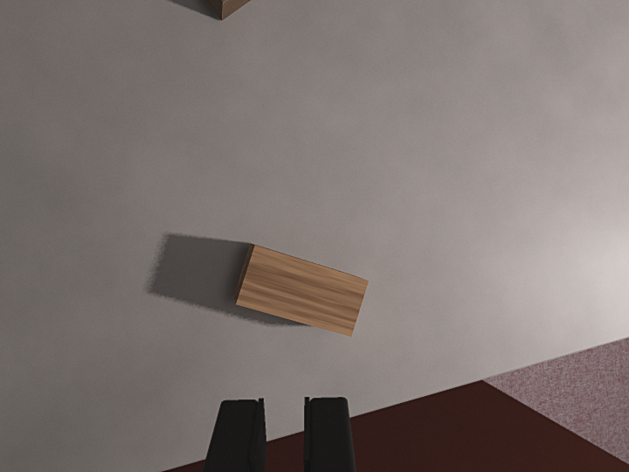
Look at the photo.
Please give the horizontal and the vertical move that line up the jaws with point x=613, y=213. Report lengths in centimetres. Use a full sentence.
The lateral and vertical move bringing the gripper in line with point x=613, y=213 is 23.7 centimeters right and 1.3 centimeters up.
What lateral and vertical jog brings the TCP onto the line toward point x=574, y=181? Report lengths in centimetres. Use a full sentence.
The horizontal and vertical correction to target point x=574, y=181 is 20.3 centimeters right and 3.7 centimeters up.
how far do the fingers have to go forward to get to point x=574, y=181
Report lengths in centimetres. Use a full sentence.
Moving straight along its axis, the tool tip reaches the level of point x=574, y=181 after 20.4 centimeters.
